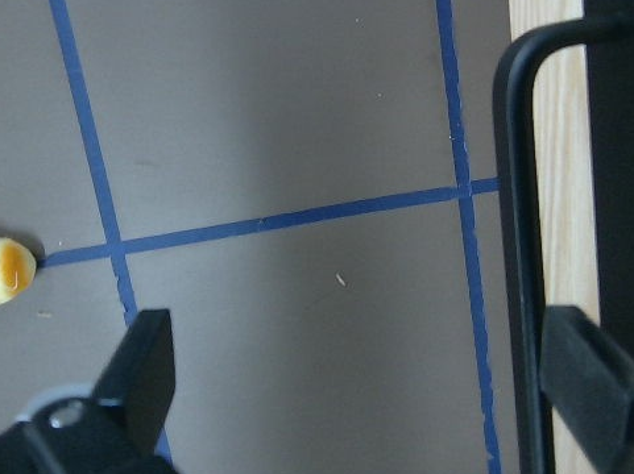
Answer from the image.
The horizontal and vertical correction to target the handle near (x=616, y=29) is 8.4 cm right and 7.5 cm up.
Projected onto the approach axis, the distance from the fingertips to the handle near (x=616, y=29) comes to 5.4 cm.
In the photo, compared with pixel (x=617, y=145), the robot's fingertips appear lower.
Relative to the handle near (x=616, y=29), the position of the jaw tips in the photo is lower.
